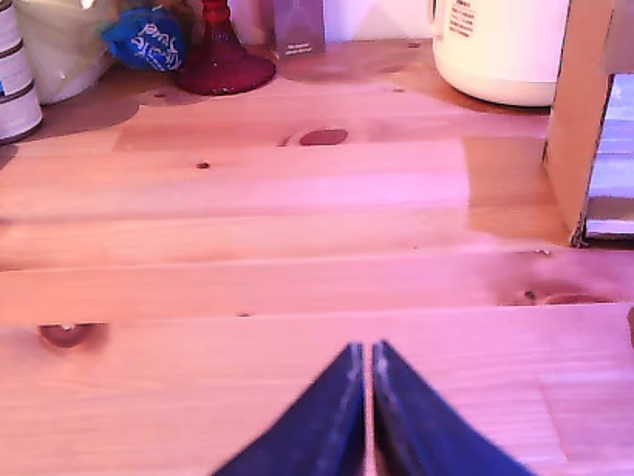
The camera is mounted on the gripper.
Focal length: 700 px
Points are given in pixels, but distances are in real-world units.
### How far would I have to move to get from pixel (478, 299) to pixel (439, 265) in a straight line?
3.3 cm.

### How far would I have to move to get from pixel (62, 370) to pixel (217, 292) in a straight line?
8.1 cm.

### How far would I have to move to get from pixel (438, 436) to pixel (337, 0) in a straight line?
63.3 cm.

### the depth at pixel (3, 40)?
48.8 cm.

### Which has the larger depth value, pixel (217, 292) or pixel (438, 436)?
Pixel (217, 292).

